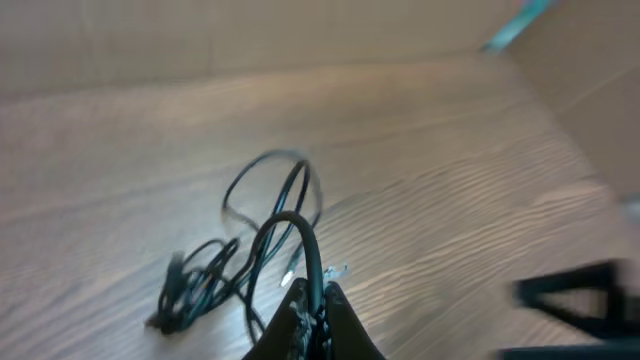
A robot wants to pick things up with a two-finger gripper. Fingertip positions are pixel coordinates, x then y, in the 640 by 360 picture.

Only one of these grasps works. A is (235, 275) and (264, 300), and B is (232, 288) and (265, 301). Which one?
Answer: B

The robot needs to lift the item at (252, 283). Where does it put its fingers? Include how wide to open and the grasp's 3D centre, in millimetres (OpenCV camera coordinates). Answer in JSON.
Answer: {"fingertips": [[230, 285], [269, 290]], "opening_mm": 47, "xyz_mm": [-85, 129, 389]}

